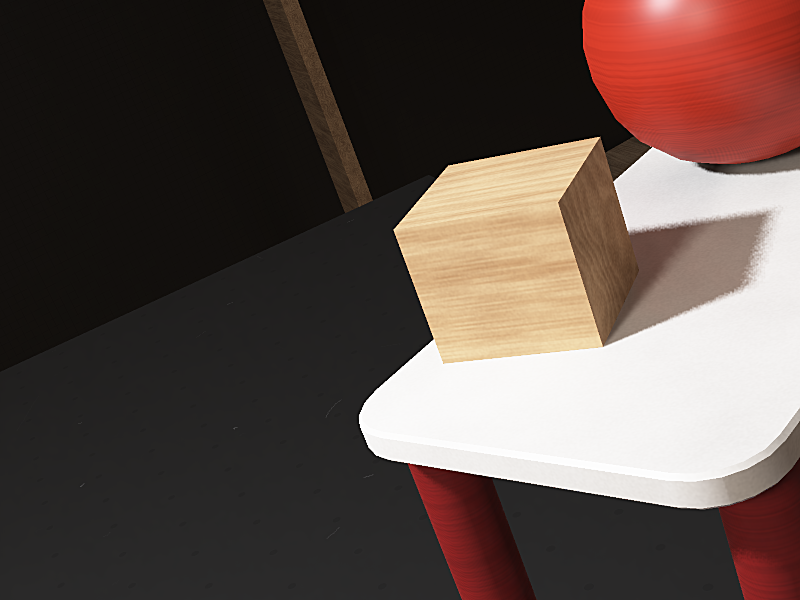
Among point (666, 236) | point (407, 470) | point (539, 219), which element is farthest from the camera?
point (407, 470)

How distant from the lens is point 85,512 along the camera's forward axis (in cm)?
82.2

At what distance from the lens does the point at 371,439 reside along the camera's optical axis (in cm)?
28.0

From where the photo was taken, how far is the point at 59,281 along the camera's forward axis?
2924 millimetres

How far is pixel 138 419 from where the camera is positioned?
0.928 m

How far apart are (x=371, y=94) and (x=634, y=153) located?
825 mm

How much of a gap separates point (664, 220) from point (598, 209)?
49 mm

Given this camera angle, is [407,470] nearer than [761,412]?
No

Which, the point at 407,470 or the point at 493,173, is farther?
the point at 407,470

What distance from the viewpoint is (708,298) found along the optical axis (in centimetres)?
28.0

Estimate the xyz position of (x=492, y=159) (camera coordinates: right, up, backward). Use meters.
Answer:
(0.023, 0.034, -0.303)

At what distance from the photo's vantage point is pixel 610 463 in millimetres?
235

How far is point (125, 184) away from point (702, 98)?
9.046ft

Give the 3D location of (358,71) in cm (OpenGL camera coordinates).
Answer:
(-10.7, 59.0, -321.0)

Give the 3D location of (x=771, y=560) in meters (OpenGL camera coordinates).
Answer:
(0.071, -0.050, -0.237)

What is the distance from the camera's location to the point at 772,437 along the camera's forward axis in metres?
0.225

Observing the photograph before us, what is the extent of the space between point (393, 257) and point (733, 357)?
0.800 metres

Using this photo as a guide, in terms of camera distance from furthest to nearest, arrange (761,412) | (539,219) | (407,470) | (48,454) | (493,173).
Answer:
1. (48,454)
2. (407,470)
3. (493,173)
4. (539,219)
5. (761,412)

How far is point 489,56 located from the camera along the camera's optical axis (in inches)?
133.81

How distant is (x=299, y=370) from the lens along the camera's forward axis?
0.909 meters

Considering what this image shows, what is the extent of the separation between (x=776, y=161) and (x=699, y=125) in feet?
0.112

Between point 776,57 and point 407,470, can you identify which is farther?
point 407,470

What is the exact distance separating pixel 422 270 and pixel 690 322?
6.1 centimetres
